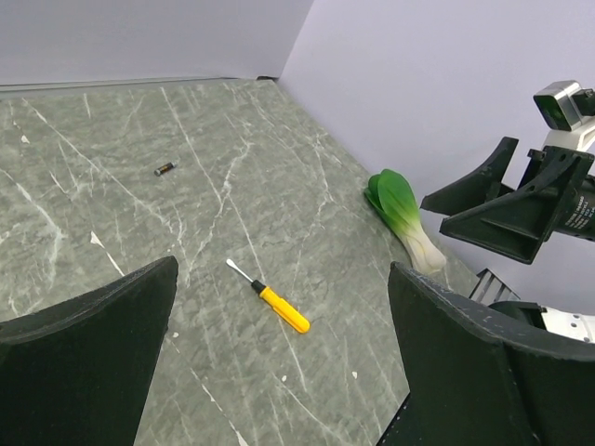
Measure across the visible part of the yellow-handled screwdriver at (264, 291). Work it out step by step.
Physical size ~ 15.0 cm
Edge pixels: (228, 259), (307, 330)
Apparent size = sqrt((307 - 228)**2 + (330 - 259)**2) = 106 px
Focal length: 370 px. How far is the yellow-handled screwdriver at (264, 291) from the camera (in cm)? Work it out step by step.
Depth = focal length * physical size / apparent size = 370 * 15.0 / 106 = 52.4 cm
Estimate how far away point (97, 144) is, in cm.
55.8
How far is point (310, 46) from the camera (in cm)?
89.3
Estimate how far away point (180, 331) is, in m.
0.43
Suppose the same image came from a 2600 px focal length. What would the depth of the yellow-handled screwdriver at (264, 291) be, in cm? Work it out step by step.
Depth = focal length * physical size / apparent size = 2600 * 15.0 / 106 = 367.9 cm
